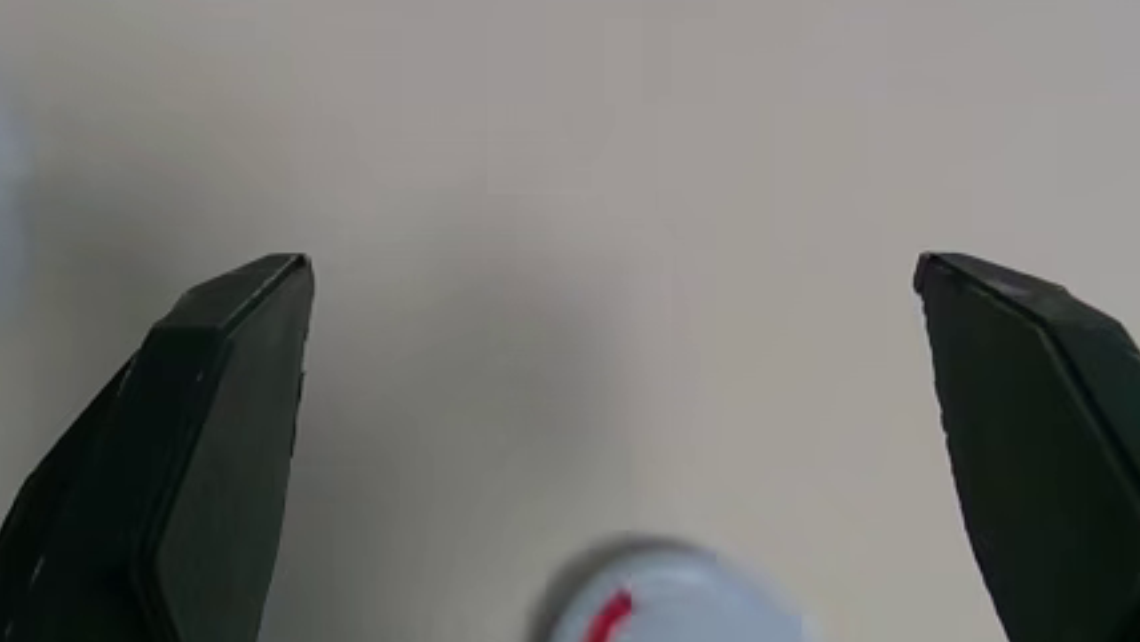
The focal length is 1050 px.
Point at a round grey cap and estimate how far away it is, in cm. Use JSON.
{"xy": [669, 640], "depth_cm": 18.5}
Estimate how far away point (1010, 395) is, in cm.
10.2
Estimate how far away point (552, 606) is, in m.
0.186
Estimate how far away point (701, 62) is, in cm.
25.8
